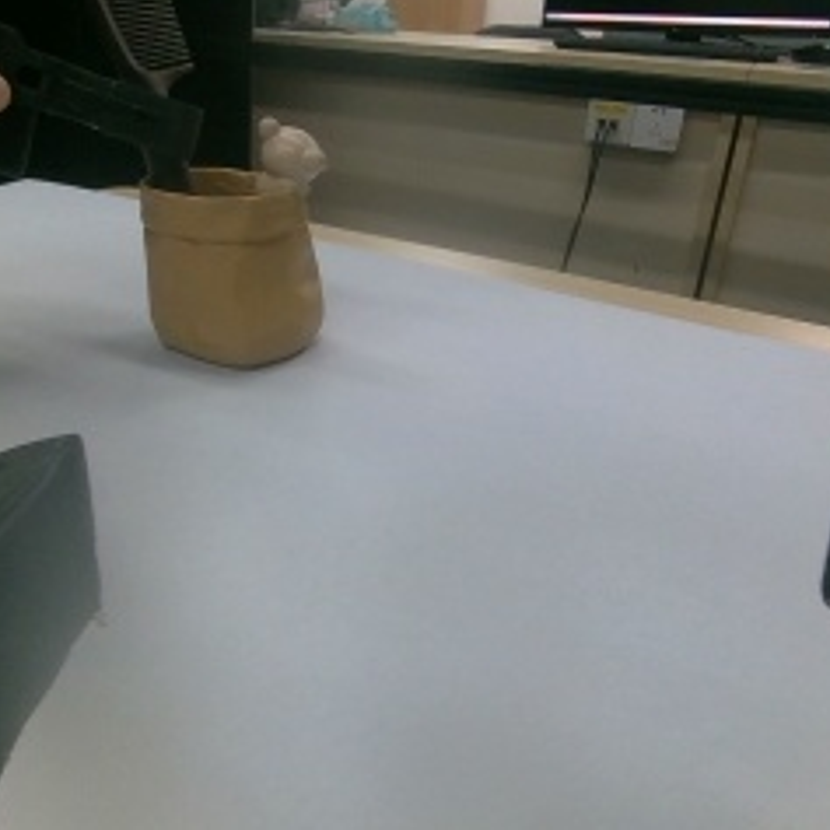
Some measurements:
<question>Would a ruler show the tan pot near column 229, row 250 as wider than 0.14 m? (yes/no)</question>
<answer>No.</answer>
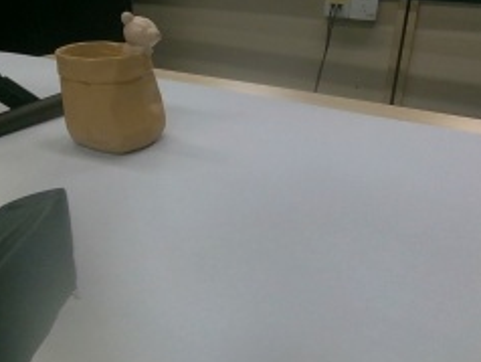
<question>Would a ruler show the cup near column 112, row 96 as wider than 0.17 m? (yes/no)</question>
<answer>No.</answer>
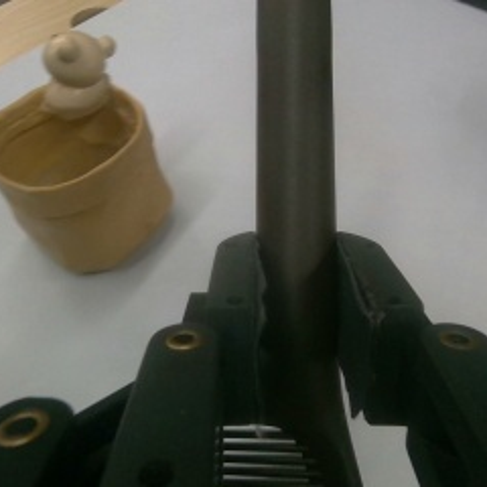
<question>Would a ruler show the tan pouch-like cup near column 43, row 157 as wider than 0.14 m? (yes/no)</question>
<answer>No.</answer>
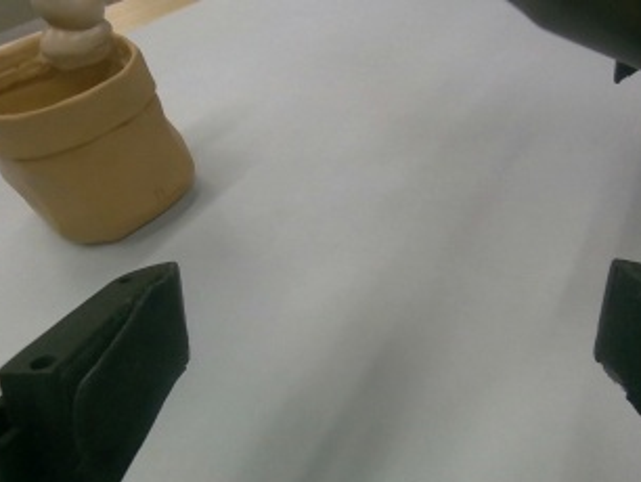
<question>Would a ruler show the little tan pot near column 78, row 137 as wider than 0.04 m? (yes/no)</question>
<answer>Yes.</answer>
